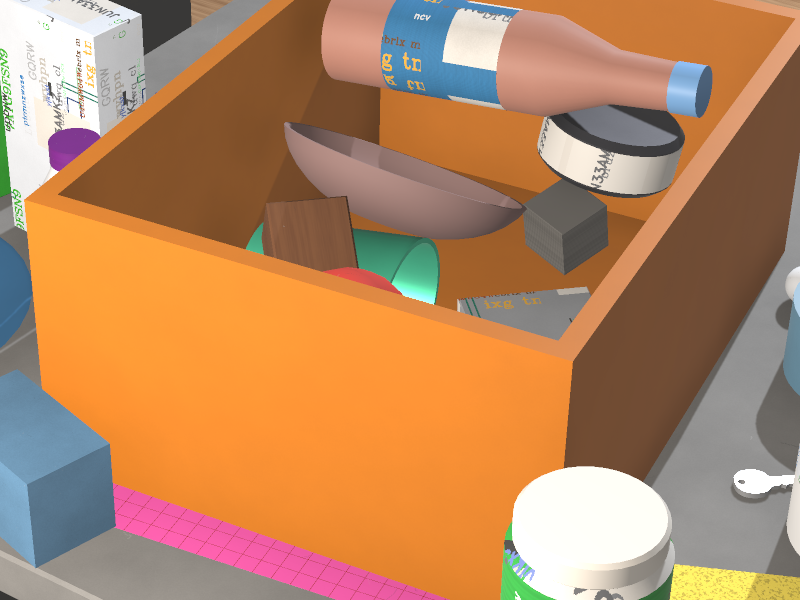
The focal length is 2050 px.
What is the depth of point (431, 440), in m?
1.00
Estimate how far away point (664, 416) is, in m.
1.14
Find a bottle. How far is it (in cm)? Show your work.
Location: (500, 59)
Opposite edges: (323, 28), (710, 92)
Size in pixels = √((710 - 323)² + (92 - 28)²) = 392 px
Real size ≈ 23.5 cm
Distance = focal length · real size / size in pixels = 2050 · 23.5 / 392 = 122.9 cm
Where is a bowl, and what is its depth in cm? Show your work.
Location: (396, 191)
Opposite edges: (290, 152), (502, 227)
Size in pixels = √((502 - 290)² + (227 - 152)²) = 225 px
Real size ≈ 12.9 cm
Distance = focal length · real size / size in pixels = 2050 · 12.9 / 225 = 117.5 cm
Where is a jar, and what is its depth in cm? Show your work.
Location: (588, 539)
Opposite edges: (506, 533), (670, 533)
Size in pixels = 670 - 506 = 164 px
Real size ≈ 7.4 cm
Distance = focal length · real size / size in pixels = 2050 · 7.4 / 164 = 92.5 cm
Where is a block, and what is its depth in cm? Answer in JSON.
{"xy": [49, 474], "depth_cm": 104.0}
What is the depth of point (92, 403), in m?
1.10
